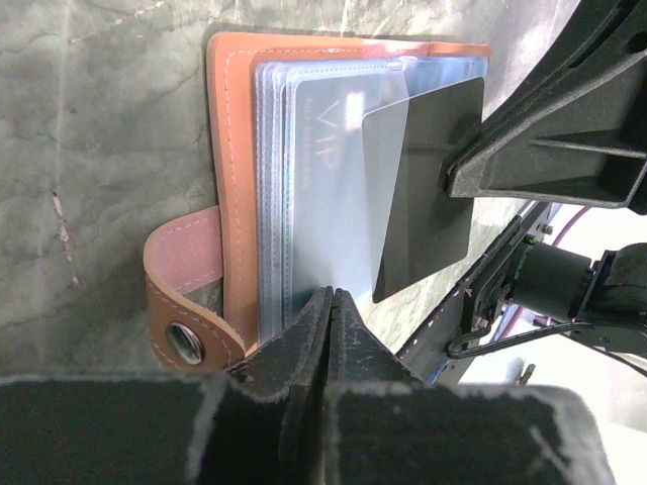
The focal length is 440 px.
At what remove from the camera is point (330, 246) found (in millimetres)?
145

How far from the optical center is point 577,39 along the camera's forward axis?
0.532 ft

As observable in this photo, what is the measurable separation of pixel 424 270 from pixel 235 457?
0.544ft

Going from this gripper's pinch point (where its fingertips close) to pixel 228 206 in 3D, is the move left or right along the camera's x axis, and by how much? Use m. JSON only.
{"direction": "left", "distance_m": 0.028}

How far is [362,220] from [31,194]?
0.098m

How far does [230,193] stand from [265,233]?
0.051 feet

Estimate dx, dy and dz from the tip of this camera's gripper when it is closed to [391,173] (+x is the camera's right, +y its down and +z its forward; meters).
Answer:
(0.021, -0.043, 0.008)

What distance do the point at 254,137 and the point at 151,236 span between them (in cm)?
3.5

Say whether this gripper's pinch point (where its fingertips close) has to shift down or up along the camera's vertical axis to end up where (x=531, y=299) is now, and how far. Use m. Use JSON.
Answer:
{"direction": "down", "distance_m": 0.032}

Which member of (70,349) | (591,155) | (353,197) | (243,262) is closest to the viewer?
(70,349)

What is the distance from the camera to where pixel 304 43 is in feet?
0.395

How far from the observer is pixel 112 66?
8.8cm

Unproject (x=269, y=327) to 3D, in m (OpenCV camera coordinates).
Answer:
(-0.016, 0.027, 0.137)

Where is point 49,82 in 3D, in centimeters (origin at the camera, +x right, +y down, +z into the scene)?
(-4.9, -2.9, 8.1)

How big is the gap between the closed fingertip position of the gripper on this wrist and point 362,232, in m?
0.026

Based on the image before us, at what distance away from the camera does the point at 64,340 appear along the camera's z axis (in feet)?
0.322

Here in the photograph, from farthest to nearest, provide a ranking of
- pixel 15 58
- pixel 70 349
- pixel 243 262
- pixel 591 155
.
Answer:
pixel 591 155, pixel 243 262, pixel 70 349, pixel 15 58

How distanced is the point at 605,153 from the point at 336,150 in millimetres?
124

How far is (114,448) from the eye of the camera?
0.104 feet

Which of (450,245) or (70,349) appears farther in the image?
(450,245)

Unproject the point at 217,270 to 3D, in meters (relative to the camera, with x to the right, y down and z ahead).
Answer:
(-0.029, 0.008, 0.123)

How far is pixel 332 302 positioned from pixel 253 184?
4.0 centimetres

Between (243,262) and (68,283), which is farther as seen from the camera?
(243,262)

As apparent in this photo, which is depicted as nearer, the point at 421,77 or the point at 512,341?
the point at 421,77

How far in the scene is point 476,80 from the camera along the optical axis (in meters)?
0.170

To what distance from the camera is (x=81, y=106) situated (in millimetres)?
86

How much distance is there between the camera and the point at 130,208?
0.100 meters
